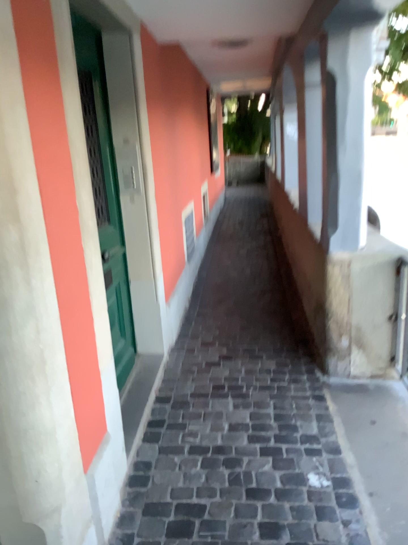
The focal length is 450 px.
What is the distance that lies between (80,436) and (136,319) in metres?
1.30

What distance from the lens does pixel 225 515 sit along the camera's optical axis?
1.71 meters

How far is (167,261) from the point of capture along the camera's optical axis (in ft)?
11.4

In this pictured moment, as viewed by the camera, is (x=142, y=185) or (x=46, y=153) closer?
(x=46, y=153)

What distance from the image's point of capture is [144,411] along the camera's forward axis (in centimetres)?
238

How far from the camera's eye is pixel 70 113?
148 centimetres

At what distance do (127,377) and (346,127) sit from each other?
1.79m

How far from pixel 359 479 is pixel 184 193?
294cm

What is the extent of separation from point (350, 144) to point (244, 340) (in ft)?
5.04

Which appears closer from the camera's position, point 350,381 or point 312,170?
point 350,381

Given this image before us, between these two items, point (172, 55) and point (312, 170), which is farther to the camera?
point (172, 55)

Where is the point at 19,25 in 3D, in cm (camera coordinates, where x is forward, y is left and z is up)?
(120, 49, 64)

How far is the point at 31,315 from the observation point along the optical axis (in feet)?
3.89

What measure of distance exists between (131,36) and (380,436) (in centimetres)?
248

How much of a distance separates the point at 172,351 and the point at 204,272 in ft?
5.91

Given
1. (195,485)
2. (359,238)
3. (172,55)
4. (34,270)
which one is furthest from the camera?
(172,55)

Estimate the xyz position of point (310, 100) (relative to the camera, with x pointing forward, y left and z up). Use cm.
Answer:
(315, -75, 116)

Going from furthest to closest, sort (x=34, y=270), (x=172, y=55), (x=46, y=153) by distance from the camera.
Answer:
(x=172, y=55) → (x=46, y=153) → (x=34, y=270)

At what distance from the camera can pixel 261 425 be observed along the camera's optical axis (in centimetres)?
224

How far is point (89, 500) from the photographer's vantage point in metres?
1.52

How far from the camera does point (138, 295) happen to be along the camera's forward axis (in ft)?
9.04

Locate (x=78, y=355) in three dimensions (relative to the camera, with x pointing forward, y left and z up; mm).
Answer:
(1507, 417, -298)

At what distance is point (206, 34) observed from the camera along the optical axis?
302 centimetres
